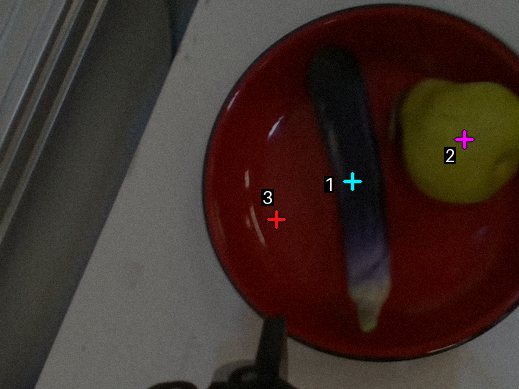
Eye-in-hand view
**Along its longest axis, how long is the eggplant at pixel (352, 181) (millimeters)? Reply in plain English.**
It measures roughly 185 millimetres.

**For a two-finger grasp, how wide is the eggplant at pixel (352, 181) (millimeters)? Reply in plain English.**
About 31 millimetres.

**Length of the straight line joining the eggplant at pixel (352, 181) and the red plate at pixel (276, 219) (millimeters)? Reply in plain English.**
I'd say 73 millimetres.

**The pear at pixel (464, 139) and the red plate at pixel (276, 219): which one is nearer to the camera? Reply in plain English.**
Closer: the pear

